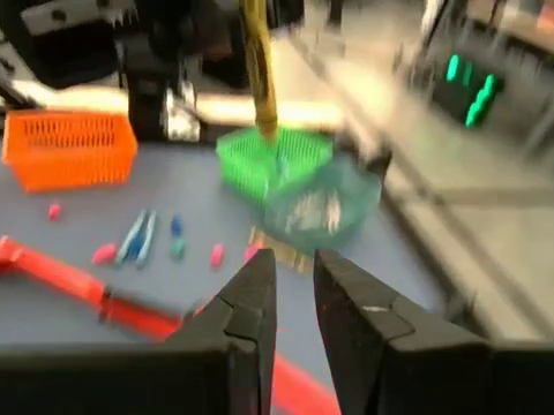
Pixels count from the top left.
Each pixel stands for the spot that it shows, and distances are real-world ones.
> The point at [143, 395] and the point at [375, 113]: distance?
Approximately 315 centimetres.
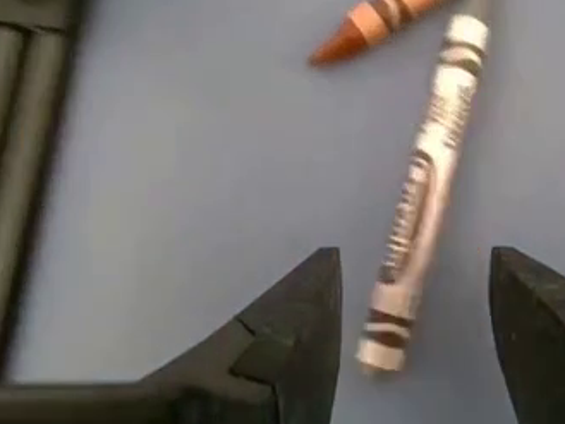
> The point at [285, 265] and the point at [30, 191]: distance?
Approximately 7 centimetres.
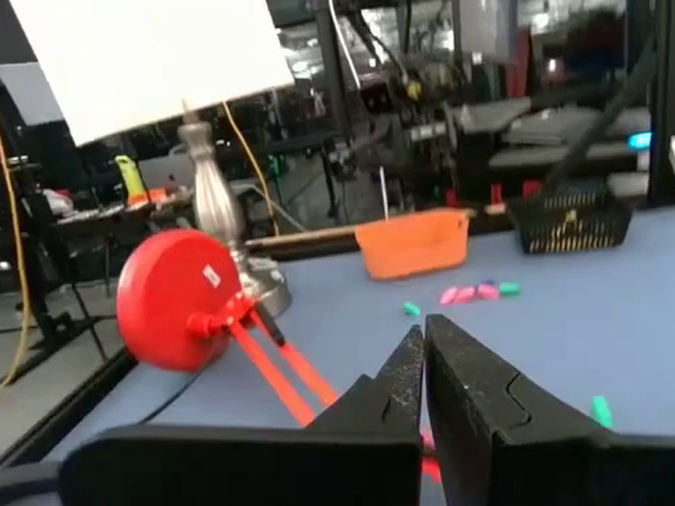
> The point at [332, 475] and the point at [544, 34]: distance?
Approximately 406 centimetres.
